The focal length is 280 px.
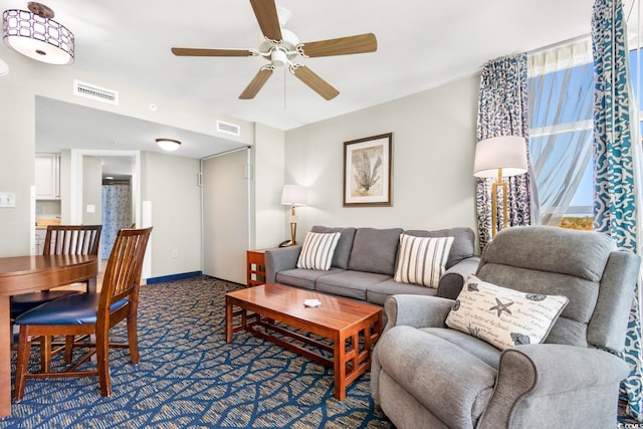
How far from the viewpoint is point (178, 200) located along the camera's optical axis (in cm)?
479

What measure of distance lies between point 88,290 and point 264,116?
8.89ft

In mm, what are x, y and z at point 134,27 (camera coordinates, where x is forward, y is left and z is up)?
(2018, 1348, 1344)

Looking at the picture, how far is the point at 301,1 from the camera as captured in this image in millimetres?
1777

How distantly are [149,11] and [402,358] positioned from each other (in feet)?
8.40

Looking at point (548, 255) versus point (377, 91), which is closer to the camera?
point (548, 255)

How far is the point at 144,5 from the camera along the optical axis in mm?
1805

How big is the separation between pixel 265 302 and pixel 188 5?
2105 millimetres

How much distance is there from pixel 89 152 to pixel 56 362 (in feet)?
11.0

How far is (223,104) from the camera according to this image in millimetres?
3414

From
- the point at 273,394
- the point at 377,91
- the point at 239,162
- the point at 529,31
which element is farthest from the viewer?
the point at 239,162

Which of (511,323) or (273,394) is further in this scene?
(273,394)

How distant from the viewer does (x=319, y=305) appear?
2094 mm

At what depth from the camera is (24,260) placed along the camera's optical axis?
6.24 feet

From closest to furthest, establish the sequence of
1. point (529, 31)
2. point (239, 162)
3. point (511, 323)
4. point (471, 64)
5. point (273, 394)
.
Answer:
point (511, 323) → point (273, 394) → point (529, 31) → point (471, 64) → point (239, 162)

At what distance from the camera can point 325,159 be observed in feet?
12.9

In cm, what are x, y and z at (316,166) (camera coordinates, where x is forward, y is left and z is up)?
(402, 6, 69)

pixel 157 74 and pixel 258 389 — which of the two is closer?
pixel 258 389

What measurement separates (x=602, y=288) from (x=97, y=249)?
11.5ft

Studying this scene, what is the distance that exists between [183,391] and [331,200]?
2679 mm

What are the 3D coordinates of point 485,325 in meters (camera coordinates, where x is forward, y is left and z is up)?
(1.36, -0.80, -0.54)

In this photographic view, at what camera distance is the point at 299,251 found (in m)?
3.48

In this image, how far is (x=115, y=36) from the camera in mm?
2113
